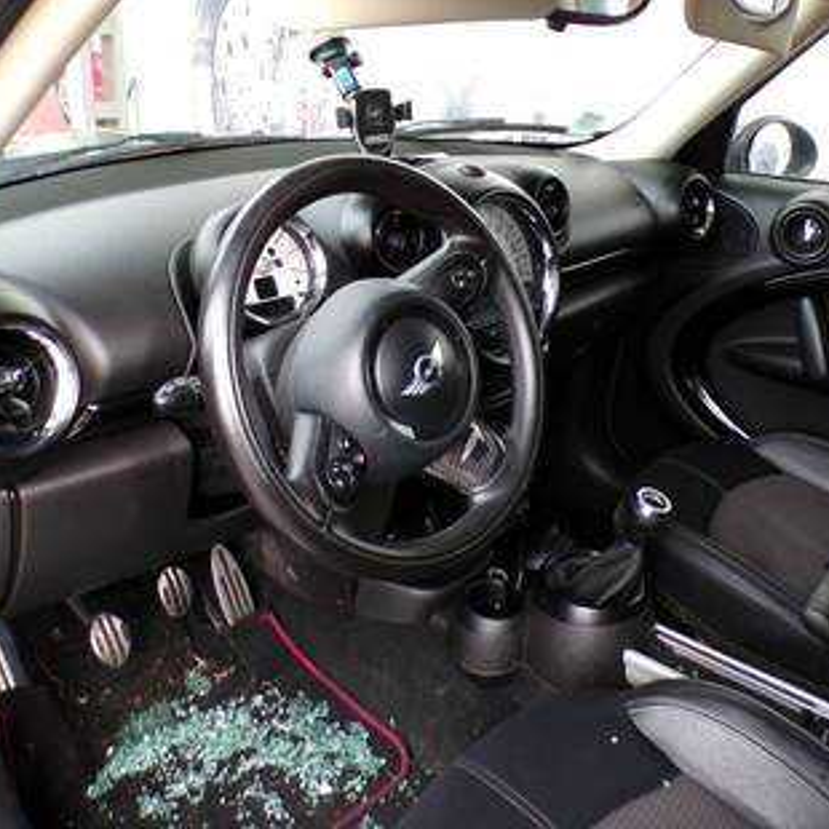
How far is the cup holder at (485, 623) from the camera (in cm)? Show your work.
Edge pixels: (491, 566), (486, 680)
Physical size ~ 16.4 cm
Size in the image = sqrt((491 - 486)**2 + (680 - 566)**2) = 114 px
Focal length ~ 890 px
Distance = focal length * physical size / size in the image = 890 * 16.4 / 114 = 128.0 cm
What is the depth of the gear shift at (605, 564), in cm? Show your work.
Edge pixels: (551, 596), (669, 495)
Physical size ~ 20.4 cm
Size in the image = sqrt((669 - 551)**2 + (596 - 495)**2) = 155 px
Distance = focal length * physical size / size in the image = 890 * 20.4 / 155 = 117.1 cm
